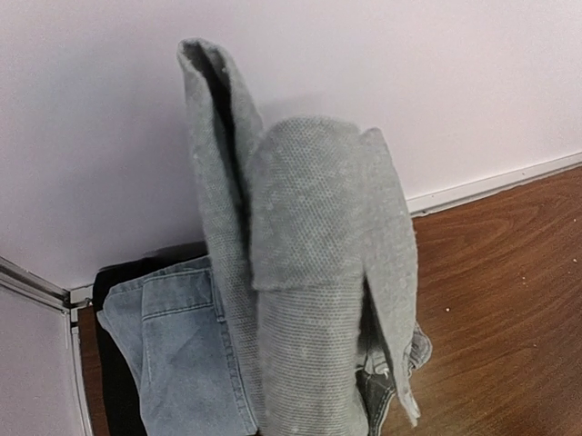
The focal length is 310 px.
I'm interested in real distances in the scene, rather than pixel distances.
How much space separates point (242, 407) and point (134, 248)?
0.225m

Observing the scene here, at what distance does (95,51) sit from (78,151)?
0.090m

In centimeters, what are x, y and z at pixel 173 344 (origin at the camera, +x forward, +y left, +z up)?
(27.7, 12.7, -11.9)

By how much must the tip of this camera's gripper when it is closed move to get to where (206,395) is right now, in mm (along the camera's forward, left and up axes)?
(161, 89, -108)

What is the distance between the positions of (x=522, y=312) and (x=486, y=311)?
0.208 ft

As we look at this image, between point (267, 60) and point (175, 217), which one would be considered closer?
point (267, 60)

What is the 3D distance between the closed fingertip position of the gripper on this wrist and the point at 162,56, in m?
0.193

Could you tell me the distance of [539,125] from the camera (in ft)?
1.144

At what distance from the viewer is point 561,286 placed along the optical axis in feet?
1.147

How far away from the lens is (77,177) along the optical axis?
21.5 centimetres

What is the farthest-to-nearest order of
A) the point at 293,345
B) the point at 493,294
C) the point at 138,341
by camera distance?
the point at 493,294, the point at 138,341, the point at 293,345

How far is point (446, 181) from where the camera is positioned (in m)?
0.415

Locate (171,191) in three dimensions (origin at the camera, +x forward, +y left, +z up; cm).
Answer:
(27.4, 12.1, 3.5)

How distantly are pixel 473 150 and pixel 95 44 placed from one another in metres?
0.424

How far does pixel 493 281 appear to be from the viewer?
1.189 feet

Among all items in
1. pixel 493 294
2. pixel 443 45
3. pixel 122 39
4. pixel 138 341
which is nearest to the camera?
pixel 122 39

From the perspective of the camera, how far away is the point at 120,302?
29.6cm

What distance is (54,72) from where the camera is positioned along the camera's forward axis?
13.3cm

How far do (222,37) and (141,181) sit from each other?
5.86 inches

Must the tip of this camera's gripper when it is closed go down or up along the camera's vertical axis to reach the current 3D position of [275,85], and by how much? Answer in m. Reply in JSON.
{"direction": "up", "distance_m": 0.157}

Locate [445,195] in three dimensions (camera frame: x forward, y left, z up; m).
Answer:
(0.426, -0.222, 0.048)

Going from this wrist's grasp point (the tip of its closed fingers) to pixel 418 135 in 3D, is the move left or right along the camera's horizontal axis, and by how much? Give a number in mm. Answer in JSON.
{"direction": "right", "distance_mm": 130}

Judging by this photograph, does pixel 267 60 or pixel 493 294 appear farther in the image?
pixel 493 294

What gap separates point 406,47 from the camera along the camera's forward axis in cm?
20.1

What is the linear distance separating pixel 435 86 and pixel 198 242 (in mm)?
319

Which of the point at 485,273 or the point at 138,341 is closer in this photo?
the point at 138,341

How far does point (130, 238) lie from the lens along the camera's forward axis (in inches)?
12.58
